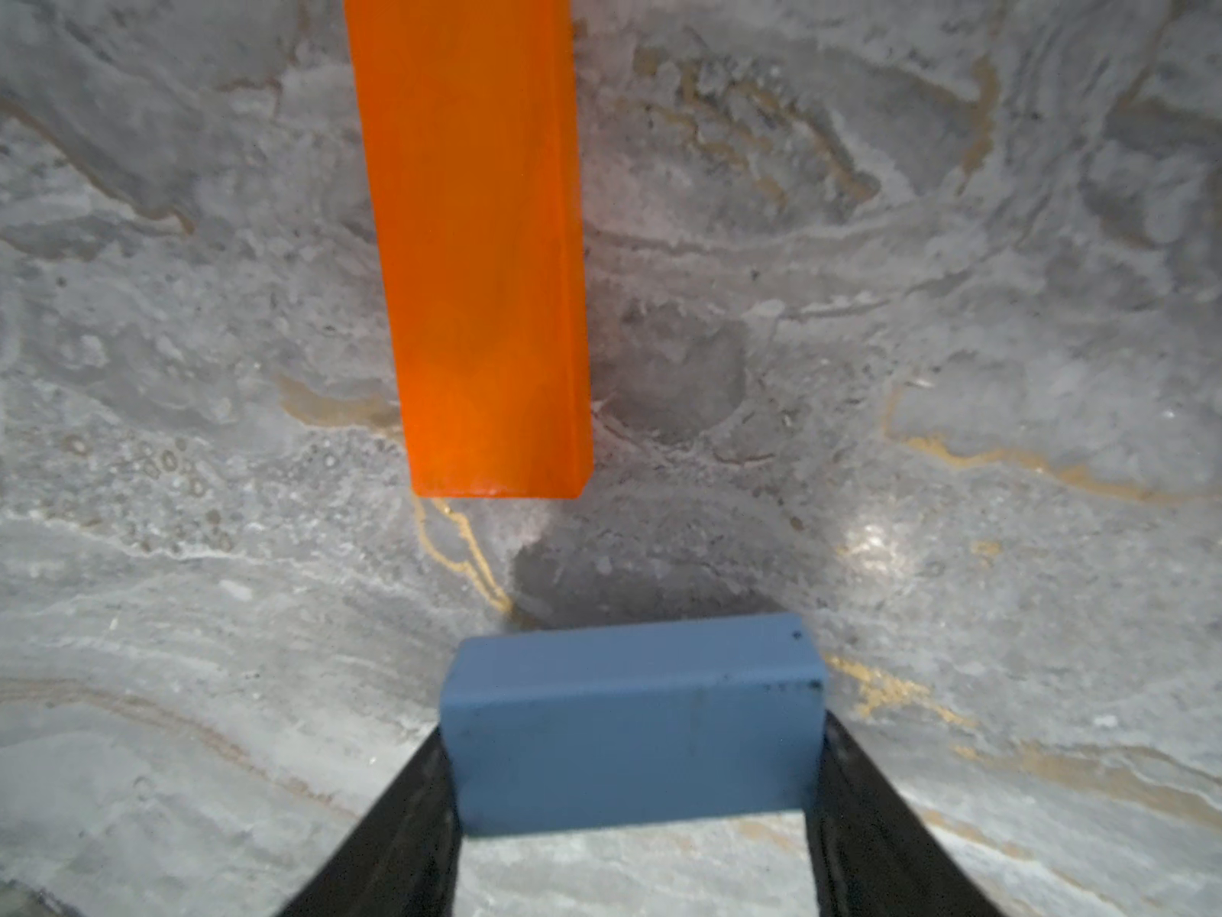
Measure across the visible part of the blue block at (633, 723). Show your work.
True span ≈ 6.0 cm
Edges: (443, 739), (824, 709)
Span in the image = √((824 − 443)² + (739 − 709)²) = 382 px
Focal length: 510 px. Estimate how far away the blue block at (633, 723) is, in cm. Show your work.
Depth = focal length × true span / span in the image = 510 × 6.0 / 382 = 8.0 cm
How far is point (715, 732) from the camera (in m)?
0.081
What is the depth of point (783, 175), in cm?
8.1
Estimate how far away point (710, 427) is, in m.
0.092
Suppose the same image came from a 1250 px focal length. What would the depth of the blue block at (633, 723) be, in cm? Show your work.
Depth = focal length × true span / span in the image = 1250 × 6.0 / 382 = 19.6 cm
